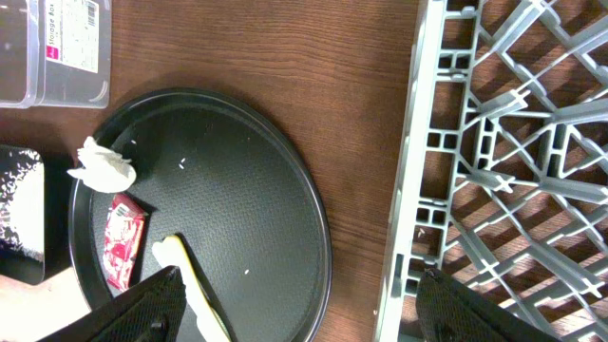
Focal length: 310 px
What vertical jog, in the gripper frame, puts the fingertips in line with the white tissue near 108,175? 8.4 cm down.
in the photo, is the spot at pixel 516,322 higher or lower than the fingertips Lower.
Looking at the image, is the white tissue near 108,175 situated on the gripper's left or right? Left.
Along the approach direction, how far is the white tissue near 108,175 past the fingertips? About 25.2 cm.
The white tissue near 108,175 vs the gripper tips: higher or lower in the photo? Higher.
